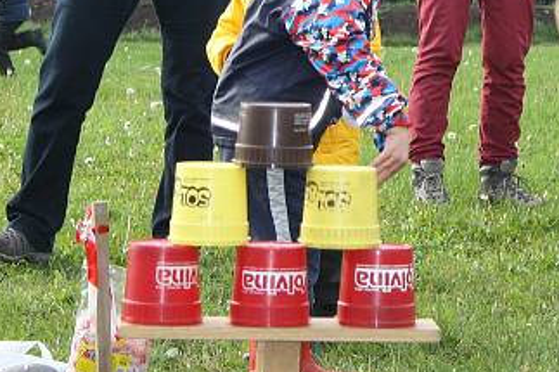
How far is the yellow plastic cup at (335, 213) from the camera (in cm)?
334.4
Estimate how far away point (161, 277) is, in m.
3.211
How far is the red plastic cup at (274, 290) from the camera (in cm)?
319.5
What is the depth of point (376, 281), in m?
3.303
